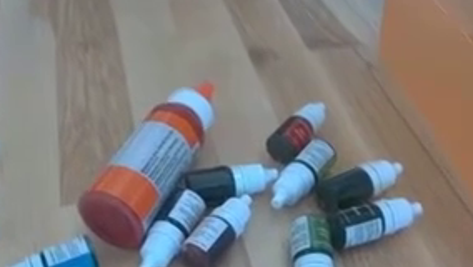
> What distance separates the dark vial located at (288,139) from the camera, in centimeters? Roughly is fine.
30 centimeters
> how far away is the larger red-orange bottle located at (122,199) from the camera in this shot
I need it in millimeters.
250 millimeters
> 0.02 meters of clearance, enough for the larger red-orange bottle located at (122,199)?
no
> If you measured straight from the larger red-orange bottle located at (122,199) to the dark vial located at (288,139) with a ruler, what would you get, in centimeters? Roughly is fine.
10 centimeters
